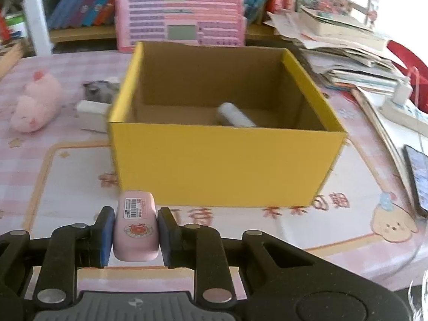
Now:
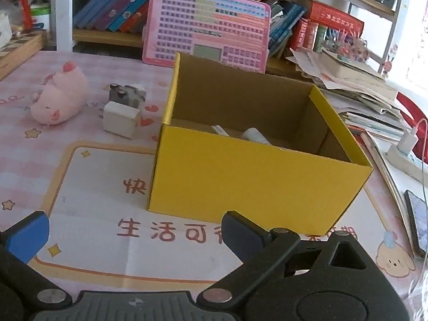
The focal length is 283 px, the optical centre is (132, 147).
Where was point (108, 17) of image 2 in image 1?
[81, 14]
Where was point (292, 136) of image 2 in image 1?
[272, 104]
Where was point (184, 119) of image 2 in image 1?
[158, 105]
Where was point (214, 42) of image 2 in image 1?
[187, 19]
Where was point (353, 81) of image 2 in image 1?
[336, 37]
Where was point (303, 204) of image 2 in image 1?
[276, 178]
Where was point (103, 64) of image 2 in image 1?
[82, 61]
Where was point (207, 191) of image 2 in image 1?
[172, 177]
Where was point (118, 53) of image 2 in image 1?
[96, 46]
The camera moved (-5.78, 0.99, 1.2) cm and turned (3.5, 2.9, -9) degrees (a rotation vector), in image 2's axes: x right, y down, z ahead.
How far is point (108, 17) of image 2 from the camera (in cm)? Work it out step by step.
Match in image 1: (81, 14)
Lens distortion: too large to triangulate
Estimated depth ≈ 73.8 cm
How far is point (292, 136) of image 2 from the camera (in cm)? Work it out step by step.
Match in image 1: (272, 104)
Lens distortion: too large to triangulate
Estimated depth ≈ 44.5 cm
